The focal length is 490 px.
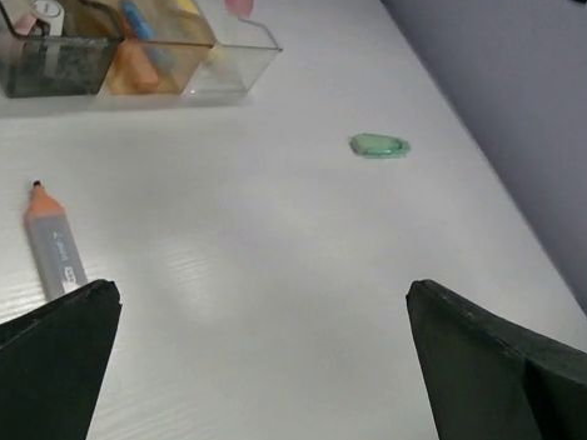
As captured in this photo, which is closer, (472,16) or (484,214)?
(484,214)

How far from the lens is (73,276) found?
0.301 m

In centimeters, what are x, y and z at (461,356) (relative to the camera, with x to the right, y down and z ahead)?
(3.7, 3.1, 10.9)

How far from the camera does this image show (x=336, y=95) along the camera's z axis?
609 mm

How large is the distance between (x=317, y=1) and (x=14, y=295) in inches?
23.39

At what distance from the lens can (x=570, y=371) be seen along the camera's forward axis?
0.076 m

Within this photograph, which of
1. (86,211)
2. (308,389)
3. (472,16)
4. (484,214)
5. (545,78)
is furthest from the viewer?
(472,16)

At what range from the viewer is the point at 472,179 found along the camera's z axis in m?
0.693

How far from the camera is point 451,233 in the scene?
1.936 feet

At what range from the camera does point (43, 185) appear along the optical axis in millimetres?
335

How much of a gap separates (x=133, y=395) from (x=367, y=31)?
25.29 inches

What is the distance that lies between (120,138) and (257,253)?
0.145 m

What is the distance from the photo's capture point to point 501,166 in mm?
799

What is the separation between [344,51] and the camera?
681 mm

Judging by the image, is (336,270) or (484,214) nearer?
(336,270)

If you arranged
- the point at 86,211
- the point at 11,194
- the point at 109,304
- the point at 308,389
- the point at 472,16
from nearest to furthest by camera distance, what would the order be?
the point at 109,304
the point at 11,194
the point at 86,211
the point at 308,389
the point at 472,16

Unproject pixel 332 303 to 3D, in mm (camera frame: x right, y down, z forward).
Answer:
(34, 73, 426)

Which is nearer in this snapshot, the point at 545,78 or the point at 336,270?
the point at 336,270

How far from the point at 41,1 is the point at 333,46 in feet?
1.277

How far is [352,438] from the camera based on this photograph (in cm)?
36.6

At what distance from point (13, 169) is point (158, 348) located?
157 millimetres

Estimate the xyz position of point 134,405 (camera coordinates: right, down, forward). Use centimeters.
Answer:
(-9.7, 11.4, 29.2)

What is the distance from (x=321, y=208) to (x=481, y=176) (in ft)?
1.109
